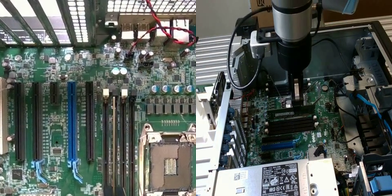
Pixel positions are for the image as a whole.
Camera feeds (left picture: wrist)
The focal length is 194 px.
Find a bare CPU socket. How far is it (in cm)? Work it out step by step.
Pixel: (171, 164)
Opposite edges: (170, 191), (171, 143)
Size in the image = sqrt((171 - 170)^2 + (191 - 143)^2) = 48 px
True size: about 5.7 cm
Distance = focal length * true size / size in the image = 194 * 5.7 / 48 = 23.0 cm
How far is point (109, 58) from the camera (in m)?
0.229
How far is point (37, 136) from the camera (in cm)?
22.2
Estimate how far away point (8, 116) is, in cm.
22.6
